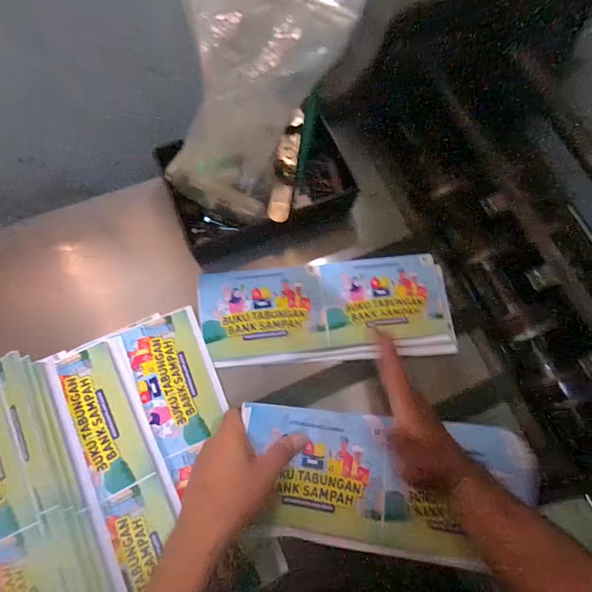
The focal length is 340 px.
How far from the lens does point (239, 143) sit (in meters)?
0.383

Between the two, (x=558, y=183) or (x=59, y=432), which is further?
(x=558, y=183)

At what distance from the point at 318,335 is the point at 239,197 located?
195 millimetres

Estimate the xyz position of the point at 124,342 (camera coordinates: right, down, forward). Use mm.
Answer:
(-201, 54, 404)

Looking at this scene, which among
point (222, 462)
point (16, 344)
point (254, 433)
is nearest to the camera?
point (222, 462)

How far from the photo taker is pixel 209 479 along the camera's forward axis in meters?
0.313

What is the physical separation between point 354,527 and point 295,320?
22.6 cm

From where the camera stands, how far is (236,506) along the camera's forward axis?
0.310 metres

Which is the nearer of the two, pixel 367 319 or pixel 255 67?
pixel 255 67

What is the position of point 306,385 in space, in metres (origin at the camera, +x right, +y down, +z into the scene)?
(0.013, 0.111, 0.428)

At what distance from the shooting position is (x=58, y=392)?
1.172 feet

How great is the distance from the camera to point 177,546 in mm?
286

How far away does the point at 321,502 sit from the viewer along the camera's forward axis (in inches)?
13.87

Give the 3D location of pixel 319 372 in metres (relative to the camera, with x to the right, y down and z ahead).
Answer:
(0.029, 0.096, 0.431)

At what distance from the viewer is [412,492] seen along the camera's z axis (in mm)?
359

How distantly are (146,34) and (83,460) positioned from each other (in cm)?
71.8

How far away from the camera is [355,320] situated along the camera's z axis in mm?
434

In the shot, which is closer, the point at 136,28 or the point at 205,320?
the point at 205,320

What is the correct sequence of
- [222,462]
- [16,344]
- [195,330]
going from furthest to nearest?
[16,344]
[195,330]
[222,462]

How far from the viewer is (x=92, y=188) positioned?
2.300ft

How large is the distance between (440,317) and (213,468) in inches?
12.60

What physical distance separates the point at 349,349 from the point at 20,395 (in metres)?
0.354

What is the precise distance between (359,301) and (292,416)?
0.163m
